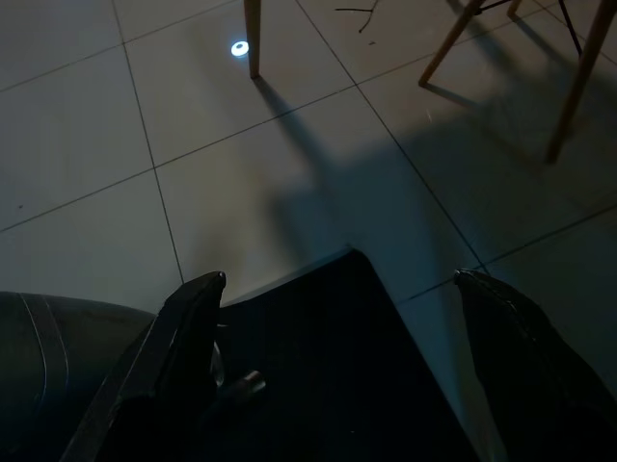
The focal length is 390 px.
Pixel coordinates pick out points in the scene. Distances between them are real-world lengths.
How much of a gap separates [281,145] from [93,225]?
510 mm

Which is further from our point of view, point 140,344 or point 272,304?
point 272,304

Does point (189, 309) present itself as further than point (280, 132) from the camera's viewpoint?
No

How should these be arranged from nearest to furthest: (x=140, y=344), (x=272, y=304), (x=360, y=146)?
(x=140, y=344) → (x=272, y=304) → (x=360, y=146)

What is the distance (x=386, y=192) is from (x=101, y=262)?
0.673 m

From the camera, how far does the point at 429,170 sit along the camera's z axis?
0.917 meters

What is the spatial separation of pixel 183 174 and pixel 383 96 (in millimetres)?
579

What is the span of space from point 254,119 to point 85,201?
49.4 centimetres

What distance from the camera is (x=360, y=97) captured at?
1.074 meters

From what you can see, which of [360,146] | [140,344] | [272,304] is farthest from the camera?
[360,146]

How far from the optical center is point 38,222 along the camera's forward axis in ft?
3.214

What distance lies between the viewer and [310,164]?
3.194ft

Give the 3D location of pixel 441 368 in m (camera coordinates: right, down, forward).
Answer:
(0.235, 0.255, 0.694)

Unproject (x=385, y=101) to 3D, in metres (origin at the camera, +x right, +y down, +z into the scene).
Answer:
(0.206, -0.339, 1.060)

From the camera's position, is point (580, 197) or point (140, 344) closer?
point (140, 344)

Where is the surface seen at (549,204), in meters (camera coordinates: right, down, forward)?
(0.532, -0.047, 0.862)

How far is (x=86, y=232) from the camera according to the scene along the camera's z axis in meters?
0.946

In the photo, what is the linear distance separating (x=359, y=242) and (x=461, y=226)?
0.226 metres

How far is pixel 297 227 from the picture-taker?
34.51 inches

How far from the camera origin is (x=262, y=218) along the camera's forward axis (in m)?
0.902

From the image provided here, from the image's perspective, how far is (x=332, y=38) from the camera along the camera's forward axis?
1201 mm

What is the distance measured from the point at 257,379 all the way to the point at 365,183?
49.2 centimetres

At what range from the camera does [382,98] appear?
1.068 meters
